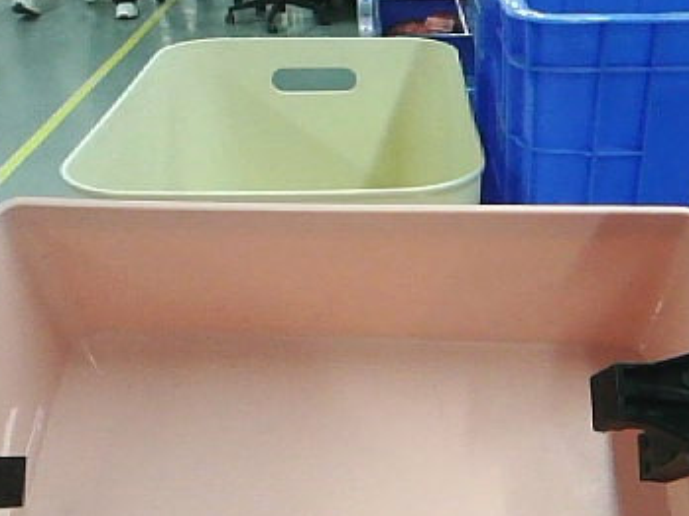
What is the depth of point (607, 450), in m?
0.47
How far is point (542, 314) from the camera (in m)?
0.49
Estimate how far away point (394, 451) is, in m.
0.47
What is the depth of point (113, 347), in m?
0.50
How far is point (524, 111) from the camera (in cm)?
57.5
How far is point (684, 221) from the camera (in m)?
0.44
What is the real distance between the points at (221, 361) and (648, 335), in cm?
21.8
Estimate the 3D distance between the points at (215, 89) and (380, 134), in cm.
15.5
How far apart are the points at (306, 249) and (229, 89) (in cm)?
47.1
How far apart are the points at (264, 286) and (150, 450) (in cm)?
9.6
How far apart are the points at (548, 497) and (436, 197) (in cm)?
18.8
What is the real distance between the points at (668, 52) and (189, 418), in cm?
32.8
